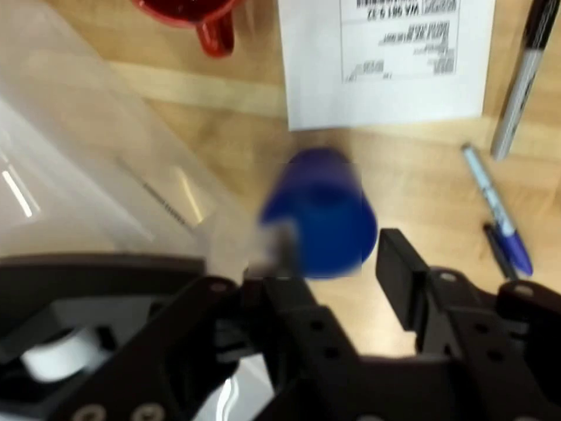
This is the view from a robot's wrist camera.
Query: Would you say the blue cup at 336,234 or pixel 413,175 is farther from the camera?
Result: pixel 413,175
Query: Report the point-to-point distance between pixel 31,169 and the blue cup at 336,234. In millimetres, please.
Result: 290
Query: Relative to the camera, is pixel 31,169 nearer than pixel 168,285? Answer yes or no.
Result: No
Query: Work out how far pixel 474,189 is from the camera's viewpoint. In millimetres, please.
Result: 357
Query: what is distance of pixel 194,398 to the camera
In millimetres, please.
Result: 105
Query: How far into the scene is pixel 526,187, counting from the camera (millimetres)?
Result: 350
